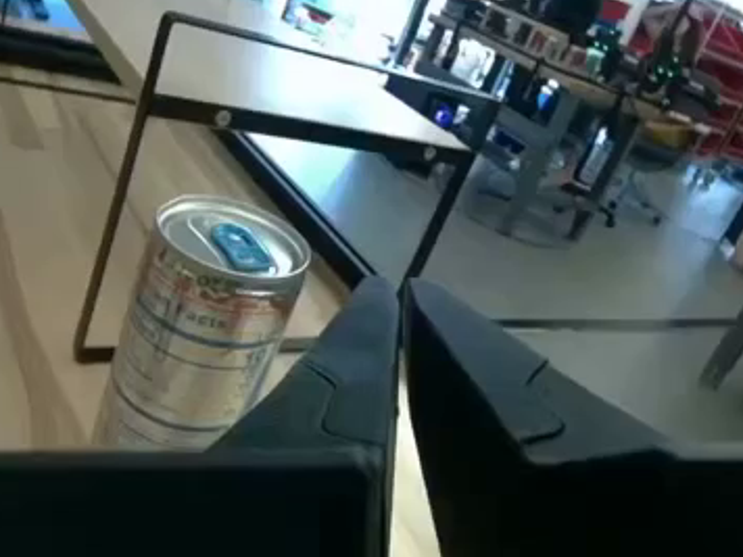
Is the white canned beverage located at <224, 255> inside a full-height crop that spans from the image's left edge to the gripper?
yes
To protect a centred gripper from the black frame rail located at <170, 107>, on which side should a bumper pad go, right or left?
left
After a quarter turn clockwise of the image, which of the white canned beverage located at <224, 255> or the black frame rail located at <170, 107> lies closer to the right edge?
the black frame rail
